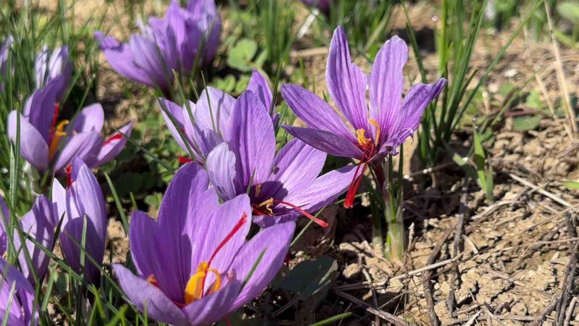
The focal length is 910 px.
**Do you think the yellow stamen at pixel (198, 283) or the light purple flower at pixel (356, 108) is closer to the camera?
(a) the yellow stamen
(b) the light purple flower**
a

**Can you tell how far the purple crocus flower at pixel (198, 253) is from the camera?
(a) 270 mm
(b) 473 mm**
a

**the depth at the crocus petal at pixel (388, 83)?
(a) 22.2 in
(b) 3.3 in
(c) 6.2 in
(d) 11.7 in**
d

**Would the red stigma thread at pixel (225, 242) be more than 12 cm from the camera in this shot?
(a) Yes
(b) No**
a

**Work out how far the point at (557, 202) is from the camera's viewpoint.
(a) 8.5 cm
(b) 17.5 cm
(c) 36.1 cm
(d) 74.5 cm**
c

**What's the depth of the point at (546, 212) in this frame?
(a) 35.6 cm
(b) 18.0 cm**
a

